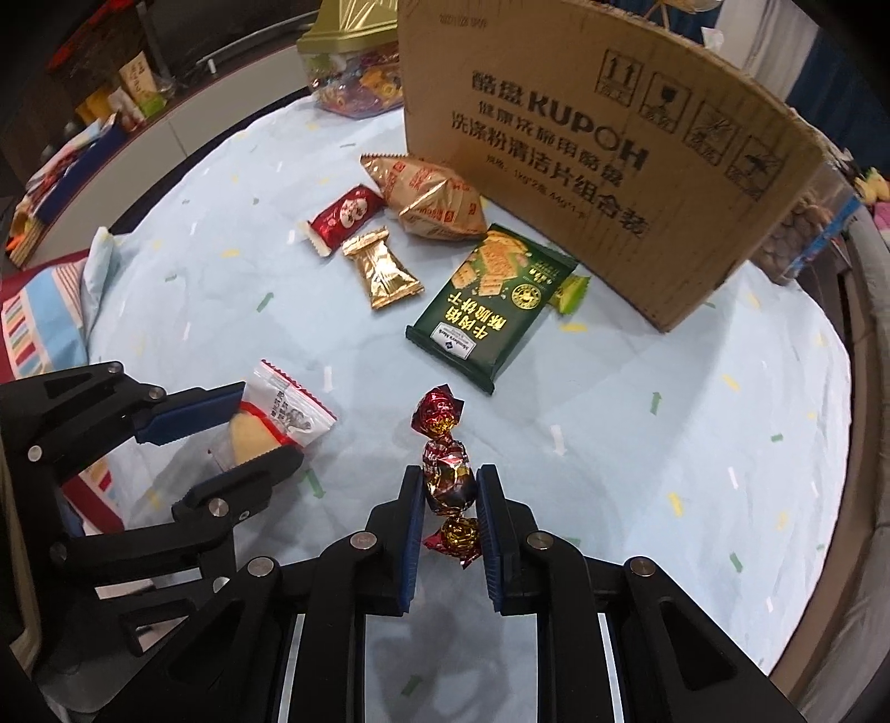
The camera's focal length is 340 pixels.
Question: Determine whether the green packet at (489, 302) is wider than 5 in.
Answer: no

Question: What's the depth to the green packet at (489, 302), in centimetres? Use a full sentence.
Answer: Measured from the camera, the green packet at (489, 302) is 16.4 cm away.

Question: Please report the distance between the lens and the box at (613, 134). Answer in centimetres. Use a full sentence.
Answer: The box at (613, 134) appears at a camera distance of 11.0 cm.

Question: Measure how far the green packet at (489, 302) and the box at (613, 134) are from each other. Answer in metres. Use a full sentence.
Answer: The Euclidean distance from the green packet at (489, 302) to the box at (613, 134) measures 0.104 m.

